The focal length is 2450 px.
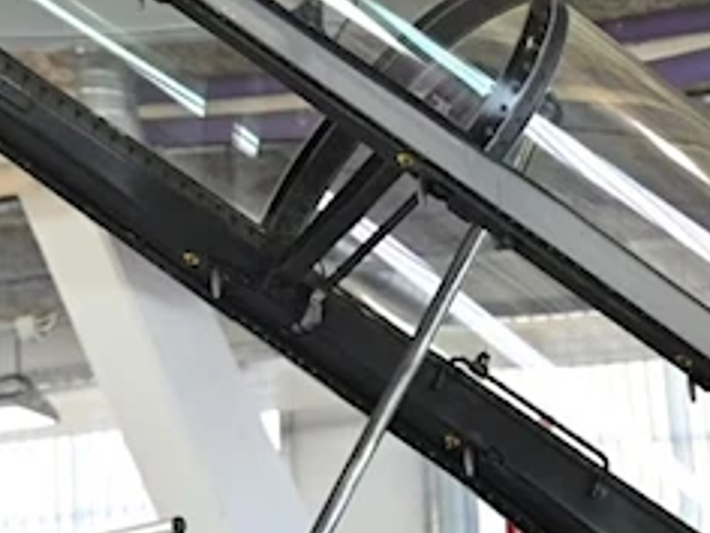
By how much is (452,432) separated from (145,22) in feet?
3.35

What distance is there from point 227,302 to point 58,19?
0.62 metres

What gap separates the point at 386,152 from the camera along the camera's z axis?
3.14 metres

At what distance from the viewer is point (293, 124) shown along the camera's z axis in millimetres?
3464

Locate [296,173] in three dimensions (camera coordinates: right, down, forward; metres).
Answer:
(-0.09, -0.14, 3.62)

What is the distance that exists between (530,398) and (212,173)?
26.0 inches

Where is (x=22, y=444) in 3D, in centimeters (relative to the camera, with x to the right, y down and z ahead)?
(-189, 101, 1386)

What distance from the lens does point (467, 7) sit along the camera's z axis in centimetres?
338

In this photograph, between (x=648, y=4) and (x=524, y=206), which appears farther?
(x=648, y=4)

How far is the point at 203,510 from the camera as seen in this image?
9006 mm

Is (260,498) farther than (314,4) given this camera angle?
Yes

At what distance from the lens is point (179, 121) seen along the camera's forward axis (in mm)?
3618

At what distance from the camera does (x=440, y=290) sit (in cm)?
354

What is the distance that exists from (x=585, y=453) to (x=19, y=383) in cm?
711

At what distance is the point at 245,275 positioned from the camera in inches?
152

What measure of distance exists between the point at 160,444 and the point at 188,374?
11.6 inches

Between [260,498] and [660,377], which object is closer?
[660,377]

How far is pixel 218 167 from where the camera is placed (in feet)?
12.2

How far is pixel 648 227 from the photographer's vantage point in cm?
340

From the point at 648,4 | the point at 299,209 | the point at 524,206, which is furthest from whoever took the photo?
the point at 648,4

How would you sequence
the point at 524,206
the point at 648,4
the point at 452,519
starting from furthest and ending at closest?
the point at 452,519
the point at 648,4
the point at 524,206

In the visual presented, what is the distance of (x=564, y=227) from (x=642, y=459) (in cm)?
94

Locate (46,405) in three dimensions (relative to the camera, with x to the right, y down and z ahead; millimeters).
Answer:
(-1412, 634, 11177)
